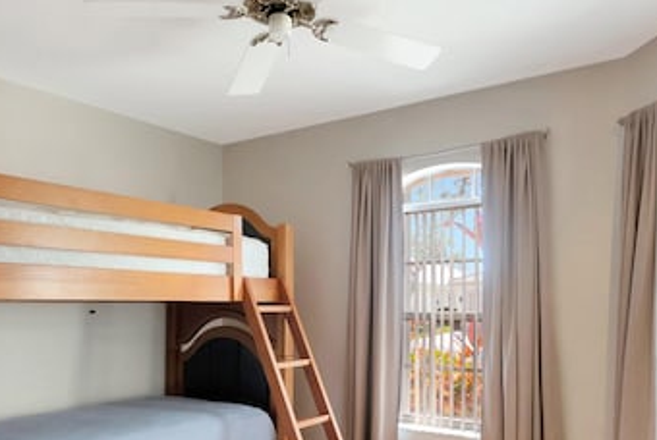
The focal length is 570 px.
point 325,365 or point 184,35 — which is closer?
point 184,35

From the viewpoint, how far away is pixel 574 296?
2911 millimetres

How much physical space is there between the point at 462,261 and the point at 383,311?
1.89 ft

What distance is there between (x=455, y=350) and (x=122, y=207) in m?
2.02

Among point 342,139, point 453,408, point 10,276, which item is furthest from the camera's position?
point 342,139

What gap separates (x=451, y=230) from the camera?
3.50 m

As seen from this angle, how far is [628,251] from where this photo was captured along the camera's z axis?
2546 millimetres

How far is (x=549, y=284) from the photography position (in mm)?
2959

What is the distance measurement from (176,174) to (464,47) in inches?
93.1

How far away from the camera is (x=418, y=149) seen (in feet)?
11.9

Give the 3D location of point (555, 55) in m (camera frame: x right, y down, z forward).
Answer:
(1.15, -0.82, 2.89)

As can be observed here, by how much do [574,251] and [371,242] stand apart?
1.24m

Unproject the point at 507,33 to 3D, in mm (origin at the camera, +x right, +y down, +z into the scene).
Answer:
(834, -853, 2677)

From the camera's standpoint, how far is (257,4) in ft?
7.33

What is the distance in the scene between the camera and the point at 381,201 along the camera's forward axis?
3.65 meters

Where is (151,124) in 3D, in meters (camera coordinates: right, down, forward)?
(-1.21, -0.65, 4.20)

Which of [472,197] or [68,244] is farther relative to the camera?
[472,197]

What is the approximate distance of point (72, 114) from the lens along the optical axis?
374cm

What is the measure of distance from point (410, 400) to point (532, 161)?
65.4 inches

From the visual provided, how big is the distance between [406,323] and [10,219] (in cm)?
223

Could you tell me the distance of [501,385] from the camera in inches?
118

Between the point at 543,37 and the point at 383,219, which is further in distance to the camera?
the point at 383,219

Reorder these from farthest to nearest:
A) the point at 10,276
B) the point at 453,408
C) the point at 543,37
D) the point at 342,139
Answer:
the point at 342,139 → the point at 453,408 → the point at 543,37 → the point at 10,276
